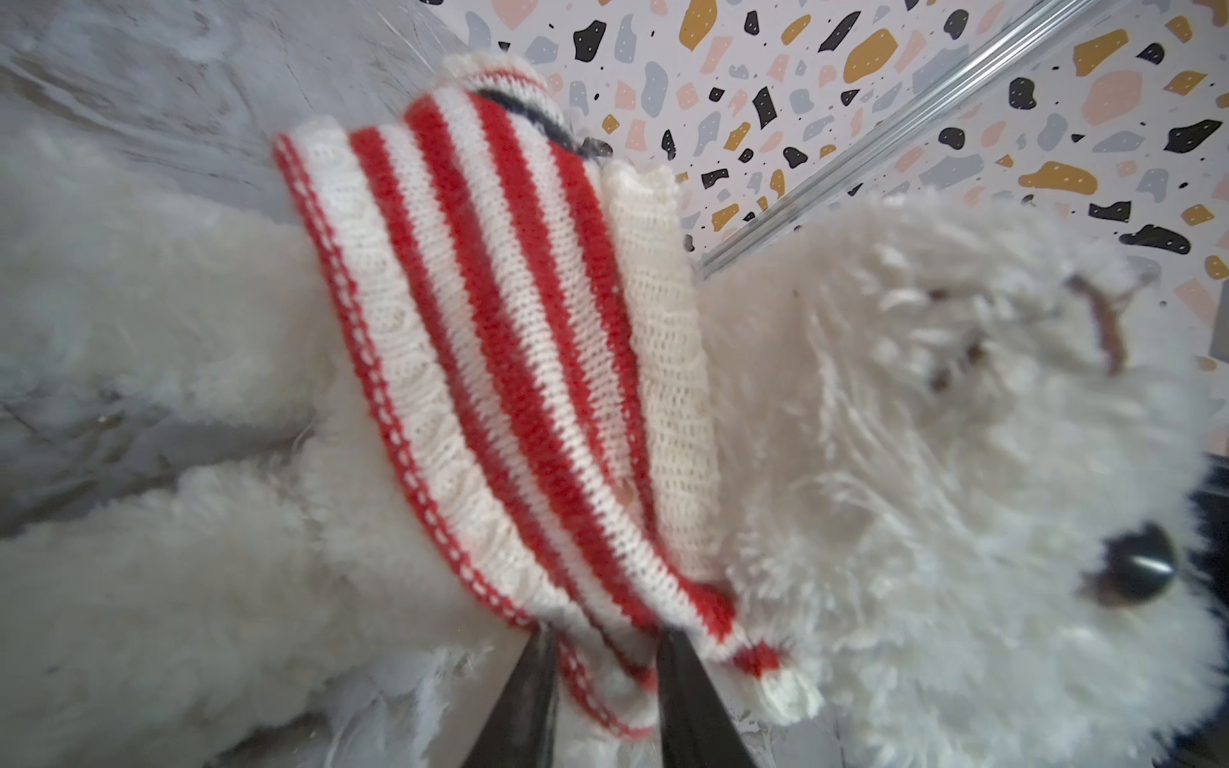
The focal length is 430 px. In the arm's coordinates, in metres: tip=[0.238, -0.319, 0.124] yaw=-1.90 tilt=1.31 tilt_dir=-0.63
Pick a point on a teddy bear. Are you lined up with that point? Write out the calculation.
Teddy bear: at (932, 466)
Where the gripper would land, going straight down: (602, 654)
Gap right in the image ~ -0.001 m
Gap up in the image ~ 0.015 m
Image right, in the arm's axes = (cos(yaw), sin(yaw)) = (cos(-1.90), sin(-1.90)) = (-0.323, -0.946)
Image up, in the arm's axes = (-sin(yaw), cos(yaw)) = (0.946, -0.323)
Move = gap right * image right + gap up * image up = -0.001 * (-0.323, -0.946) + 0.015 * (0.946, -0.323) = (0.015, -0.004) m
Target = tip + move = (0.238, -0.319) + (0.015, -0.004) = (0.253, -0.323) m
Distance to move = sqrt(0.015**2 + (-0.004)**2) = 0.016 m
Lined up (within 0.02 m)? 0.016 < 0.02, so yes
